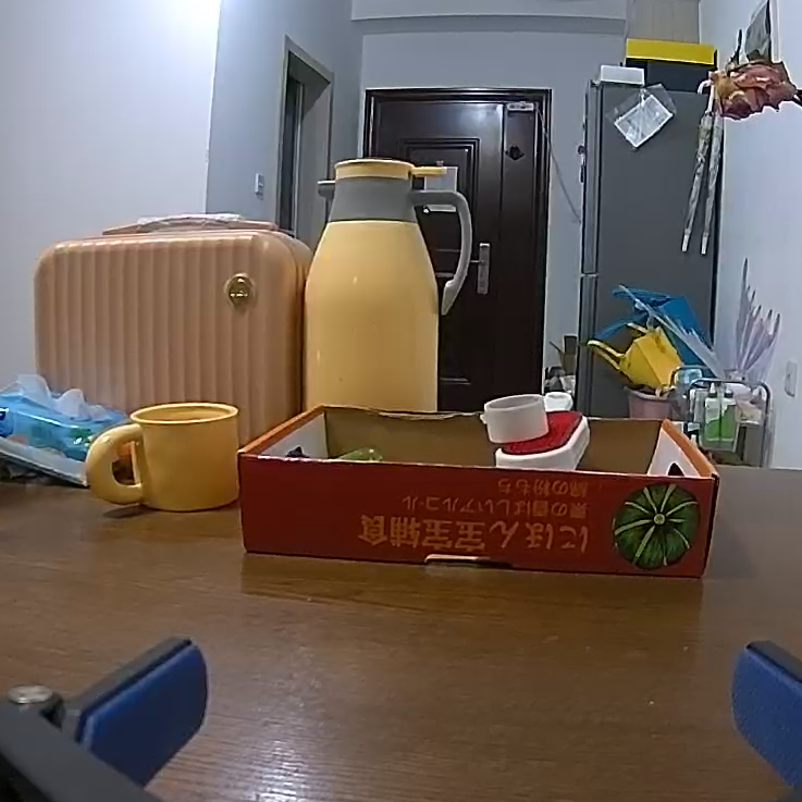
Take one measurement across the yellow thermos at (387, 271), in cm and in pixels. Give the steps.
True size ≈ 25.1 cm
Edge pixels: (358, 407), (410, 164)
Size in the image = √((410 - 358)² + (407 - 164)²) = 249 px
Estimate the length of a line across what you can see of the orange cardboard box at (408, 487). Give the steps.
True size ≈ 32.3 cm
Edge pixels: (240, 479), (716, 503)
Size in the image = √((716 - 240)² + (503 - 479)²) = 477 px
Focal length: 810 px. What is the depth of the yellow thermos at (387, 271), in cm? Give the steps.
Distance from the camera = focal length × true size / size in the image = 810 × 25.1 / 249 = 81.7 cm
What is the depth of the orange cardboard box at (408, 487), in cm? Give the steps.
Distance from the camera = focal length × true size / size in the image = 810 × 32.3 / 477 = 54.8 cm
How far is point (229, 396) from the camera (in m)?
0.80
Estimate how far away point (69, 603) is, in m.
0.45
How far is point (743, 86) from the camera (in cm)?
61.0
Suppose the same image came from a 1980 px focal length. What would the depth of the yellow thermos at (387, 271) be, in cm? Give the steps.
Distance from the camera = focal length × true size / size in the image = 1980 × 25.1 / 249 = 199.6 cm
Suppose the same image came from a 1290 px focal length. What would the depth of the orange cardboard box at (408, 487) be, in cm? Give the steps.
Distance from the camera = focal length × true size / size in the image = 1290 × 32.3 / 477 = 87.4 cm
